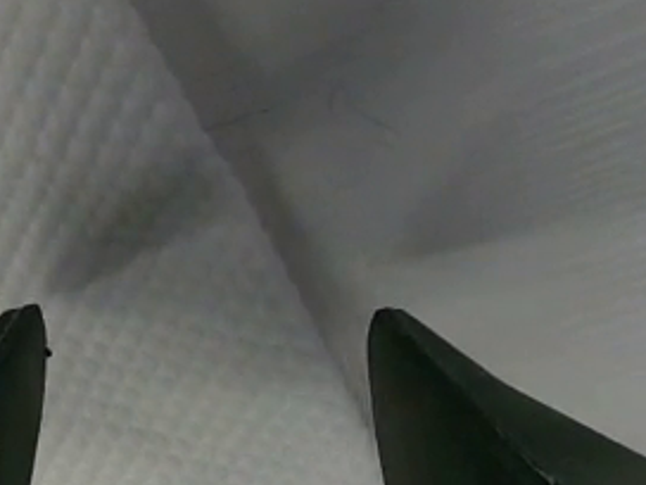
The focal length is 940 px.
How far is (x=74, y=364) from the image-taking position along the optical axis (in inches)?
6.89

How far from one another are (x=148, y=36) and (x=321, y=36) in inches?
0.99

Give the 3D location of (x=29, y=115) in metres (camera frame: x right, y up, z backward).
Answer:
(-0.046, 0.020, -0.142)

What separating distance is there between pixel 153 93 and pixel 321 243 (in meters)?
0.039

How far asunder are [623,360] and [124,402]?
0.094 meters

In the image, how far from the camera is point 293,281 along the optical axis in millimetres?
164

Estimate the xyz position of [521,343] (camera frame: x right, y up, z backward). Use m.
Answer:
(0.035, -0.018, -0.174)

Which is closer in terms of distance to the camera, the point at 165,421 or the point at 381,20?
the point at 381,20

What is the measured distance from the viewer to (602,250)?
16.1cm

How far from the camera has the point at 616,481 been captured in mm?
84

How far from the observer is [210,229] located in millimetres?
156

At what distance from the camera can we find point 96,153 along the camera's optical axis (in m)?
0.146

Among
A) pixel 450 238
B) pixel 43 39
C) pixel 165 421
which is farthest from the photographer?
pixel 165 421

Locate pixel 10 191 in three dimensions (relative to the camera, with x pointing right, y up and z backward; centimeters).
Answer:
(-5.2, 0.8, -15.1)

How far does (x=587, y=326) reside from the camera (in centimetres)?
17.2

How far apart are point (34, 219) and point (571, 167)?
3.45 inches

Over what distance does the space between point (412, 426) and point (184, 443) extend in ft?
0.256

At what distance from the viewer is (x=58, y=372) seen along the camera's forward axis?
6.95 inches

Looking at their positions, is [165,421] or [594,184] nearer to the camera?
[594,184]

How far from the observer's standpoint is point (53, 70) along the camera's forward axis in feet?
0.449

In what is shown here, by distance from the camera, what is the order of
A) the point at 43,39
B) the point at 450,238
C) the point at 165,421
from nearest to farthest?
the point at 43,39
the point at 450,238
the point at 165,421

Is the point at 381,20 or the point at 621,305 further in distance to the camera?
the point at 621,305

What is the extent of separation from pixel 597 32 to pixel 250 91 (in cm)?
5.0
